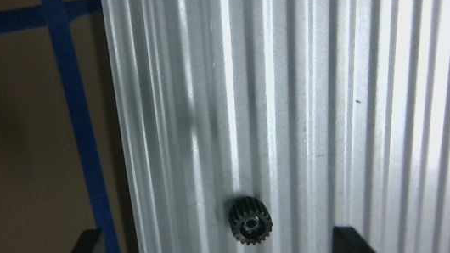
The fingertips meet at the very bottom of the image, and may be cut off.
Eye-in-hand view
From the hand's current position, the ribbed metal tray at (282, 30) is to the right.
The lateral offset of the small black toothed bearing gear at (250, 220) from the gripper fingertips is 2.1 centimeters right.
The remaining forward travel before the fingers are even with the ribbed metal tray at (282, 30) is 3.3 centimeters.
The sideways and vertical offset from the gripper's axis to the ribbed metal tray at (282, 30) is 3.3 centimeters right and 8.7 centimeters up.
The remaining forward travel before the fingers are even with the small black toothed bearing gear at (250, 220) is 4.5 centimeters.
